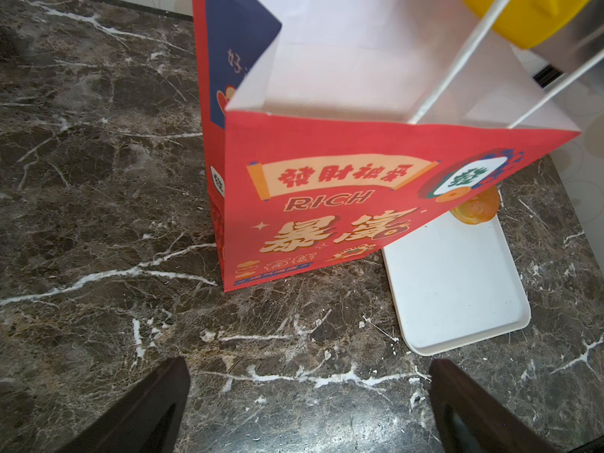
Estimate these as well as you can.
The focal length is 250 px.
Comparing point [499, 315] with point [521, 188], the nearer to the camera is point [499, 315].
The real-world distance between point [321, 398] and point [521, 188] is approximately 59.1 cm.
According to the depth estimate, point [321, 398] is 31.2 cm from the camera.
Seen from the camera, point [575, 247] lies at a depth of 54.0 cm.
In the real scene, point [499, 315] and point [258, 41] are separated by 52.9 cm, point to point.
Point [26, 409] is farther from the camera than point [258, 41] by 16.0 cm.
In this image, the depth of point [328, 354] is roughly 33.0 cm.
